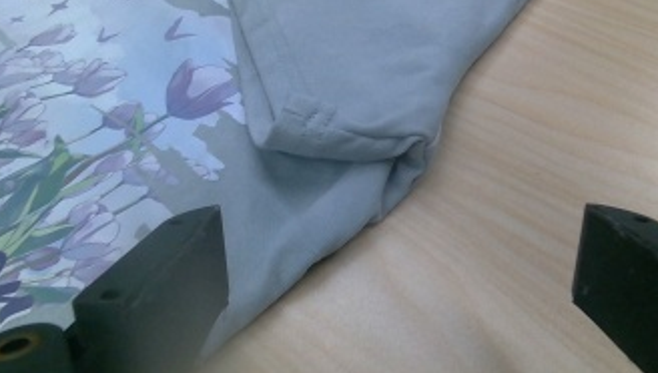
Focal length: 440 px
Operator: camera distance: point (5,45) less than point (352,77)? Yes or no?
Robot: no
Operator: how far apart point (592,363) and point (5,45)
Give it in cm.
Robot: 29.6 cm
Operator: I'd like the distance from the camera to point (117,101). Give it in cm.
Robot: 20.6 cm
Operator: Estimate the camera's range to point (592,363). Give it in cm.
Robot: 12.4 cm
